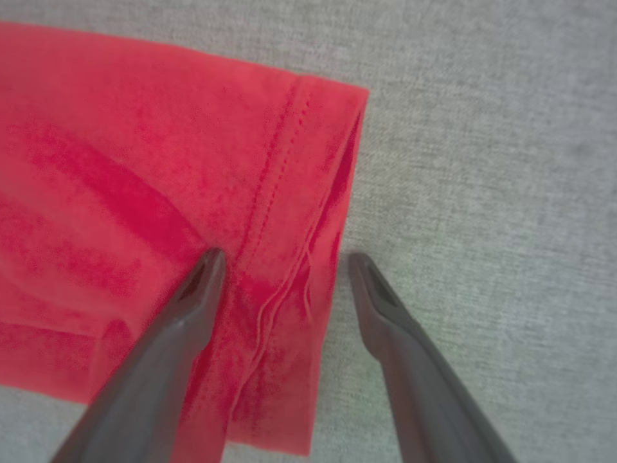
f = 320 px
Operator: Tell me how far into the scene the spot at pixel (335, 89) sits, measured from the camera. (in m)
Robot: 0.090 m
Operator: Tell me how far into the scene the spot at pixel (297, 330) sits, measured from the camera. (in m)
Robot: 0.098 m
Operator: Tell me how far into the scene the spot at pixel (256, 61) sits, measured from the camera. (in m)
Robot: 0.091 m
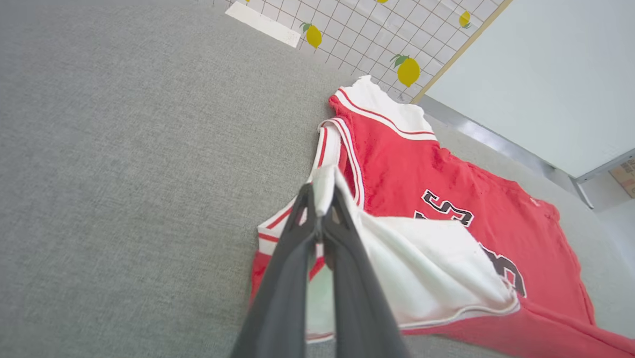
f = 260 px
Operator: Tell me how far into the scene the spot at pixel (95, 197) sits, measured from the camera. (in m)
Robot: 0.167 m
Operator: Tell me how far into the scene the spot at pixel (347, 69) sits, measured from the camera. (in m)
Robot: 0.897 m
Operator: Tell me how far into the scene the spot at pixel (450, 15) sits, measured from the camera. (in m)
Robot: 0.729 m
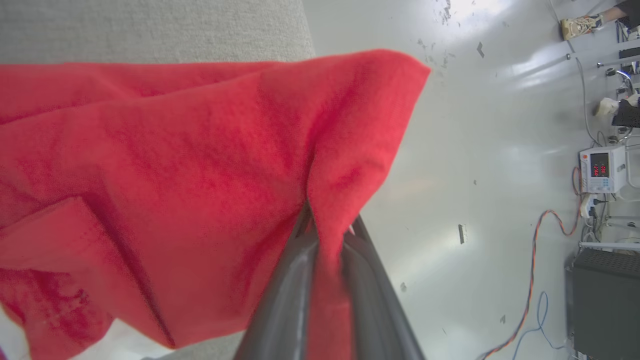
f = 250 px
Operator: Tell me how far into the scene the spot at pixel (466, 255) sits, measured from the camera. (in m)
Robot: 0.511 m
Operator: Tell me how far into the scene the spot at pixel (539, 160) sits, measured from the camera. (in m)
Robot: 0.674 m
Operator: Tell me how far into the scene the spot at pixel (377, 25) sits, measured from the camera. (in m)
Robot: 0.255 m
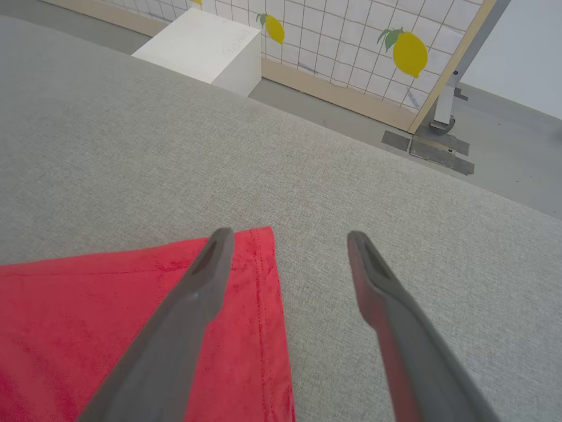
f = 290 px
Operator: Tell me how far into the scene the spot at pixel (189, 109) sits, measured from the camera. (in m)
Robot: 0.309 m
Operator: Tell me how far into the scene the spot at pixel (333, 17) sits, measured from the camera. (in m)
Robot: 0.645 m
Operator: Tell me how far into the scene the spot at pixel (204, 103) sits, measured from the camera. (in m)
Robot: 0.318 m
